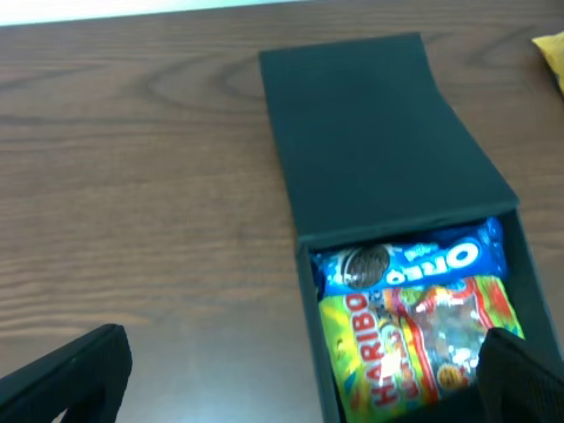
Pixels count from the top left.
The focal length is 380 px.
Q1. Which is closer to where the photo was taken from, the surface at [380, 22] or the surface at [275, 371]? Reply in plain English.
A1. The surface at [275, 371] is nearer.

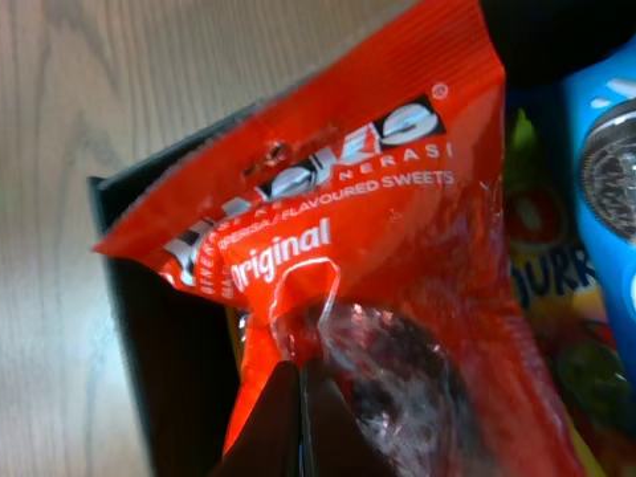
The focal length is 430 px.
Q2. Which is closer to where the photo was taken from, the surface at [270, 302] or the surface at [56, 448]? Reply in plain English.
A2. The surface at [270, 302] is nearer.

